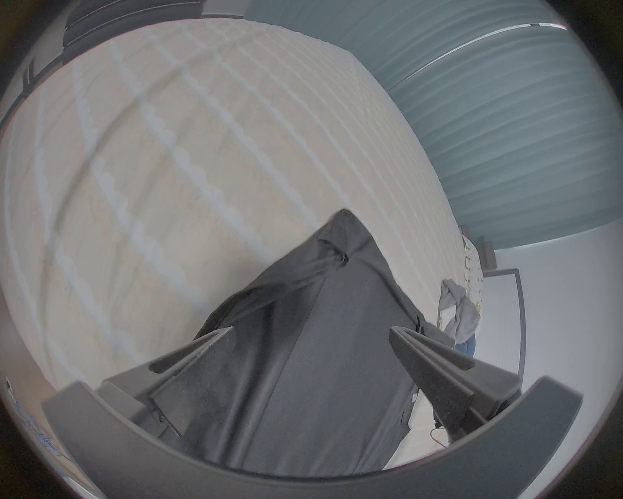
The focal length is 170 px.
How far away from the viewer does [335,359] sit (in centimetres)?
19.0

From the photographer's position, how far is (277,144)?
0.646 ft

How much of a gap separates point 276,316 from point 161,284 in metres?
0.108

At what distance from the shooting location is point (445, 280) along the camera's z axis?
49.9 cm

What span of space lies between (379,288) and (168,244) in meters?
0.282

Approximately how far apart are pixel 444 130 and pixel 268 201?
1.409 m

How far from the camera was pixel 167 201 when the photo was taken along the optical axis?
11.9 centimetres

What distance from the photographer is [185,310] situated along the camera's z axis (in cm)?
11.6

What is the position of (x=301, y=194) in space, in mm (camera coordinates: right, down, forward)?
(-11, -68, 205)

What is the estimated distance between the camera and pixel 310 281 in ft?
0.604

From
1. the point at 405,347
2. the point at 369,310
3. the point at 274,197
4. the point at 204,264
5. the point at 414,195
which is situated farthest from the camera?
the point at 414,195

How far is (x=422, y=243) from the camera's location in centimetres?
41.8

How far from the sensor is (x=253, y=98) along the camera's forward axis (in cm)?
18.6

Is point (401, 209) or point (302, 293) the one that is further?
point (401, 209)

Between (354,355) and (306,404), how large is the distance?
0.092m

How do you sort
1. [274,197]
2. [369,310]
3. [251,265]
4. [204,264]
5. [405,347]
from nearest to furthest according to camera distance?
[405,347] → [204,264] → [251,265] → [274,197] → [369,310]

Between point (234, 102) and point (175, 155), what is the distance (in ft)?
0.379

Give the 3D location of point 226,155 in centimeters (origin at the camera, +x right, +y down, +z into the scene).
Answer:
(-9.0, -10.1, 15.7)

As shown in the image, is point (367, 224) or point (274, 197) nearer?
point (274, 197)

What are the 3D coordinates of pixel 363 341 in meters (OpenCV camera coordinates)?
(0.079, 0.137, 0.223)

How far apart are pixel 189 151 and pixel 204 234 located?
91 millimetres

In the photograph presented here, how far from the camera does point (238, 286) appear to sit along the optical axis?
0.479ft

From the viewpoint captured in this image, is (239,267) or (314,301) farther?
(314,301)
